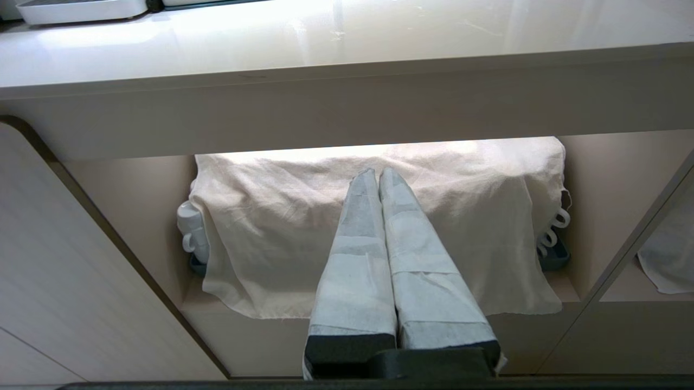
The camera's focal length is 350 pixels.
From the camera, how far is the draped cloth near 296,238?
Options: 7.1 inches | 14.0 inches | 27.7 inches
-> 27.7 inches
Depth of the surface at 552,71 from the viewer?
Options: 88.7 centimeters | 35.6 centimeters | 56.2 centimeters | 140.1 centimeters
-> 35.6 centimeters
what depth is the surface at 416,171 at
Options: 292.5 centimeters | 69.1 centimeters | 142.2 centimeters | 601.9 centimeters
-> 69.1 centimeters
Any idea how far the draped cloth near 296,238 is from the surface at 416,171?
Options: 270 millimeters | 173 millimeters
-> 270 millimeters
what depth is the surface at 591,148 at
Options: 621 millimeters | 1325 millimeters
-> 621 millimeters
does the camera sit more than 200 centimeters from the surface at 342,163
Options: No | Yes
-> No
